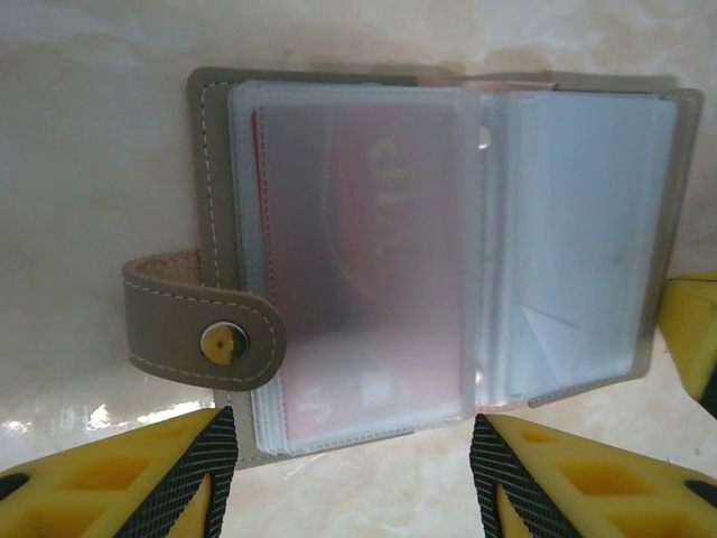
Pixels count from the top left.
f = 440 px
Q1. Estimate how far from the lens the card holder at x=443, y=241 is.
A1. Roughly 122 millimeters.

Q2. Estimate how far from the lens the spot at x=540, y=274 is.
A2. Roughly 137 millimeters.

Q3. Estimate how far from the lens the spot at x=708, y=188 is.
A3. Roughly 165 millimeters.

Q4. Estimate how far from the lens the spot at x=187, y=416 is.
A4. Roughly 85 millimeters.

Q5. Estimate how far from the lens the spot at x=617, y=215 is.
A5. Roughly 144 millimeters.

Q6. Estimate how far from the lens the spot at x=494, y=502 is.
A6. Roughly 82 millimeters.

